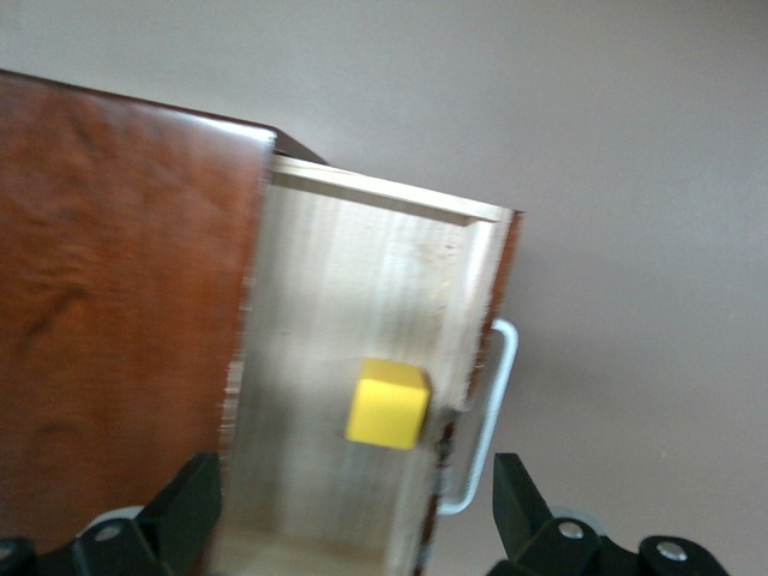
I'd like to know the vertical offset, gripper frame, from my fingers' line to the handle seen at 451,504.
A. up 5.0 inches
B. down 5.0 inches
B. down 5.0 inches
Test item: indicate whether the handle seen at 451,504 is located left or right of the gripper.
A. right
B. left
A. right
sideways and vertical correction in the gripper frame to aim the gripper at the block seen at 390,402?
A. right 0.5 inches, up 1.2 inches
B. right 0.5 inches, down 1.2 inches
B. right 0.5 inches, down 1.2 inches
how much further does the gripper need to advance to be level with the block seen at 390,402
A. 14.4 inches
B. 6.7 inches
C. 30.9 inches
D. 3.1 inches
B. 6.7 inches
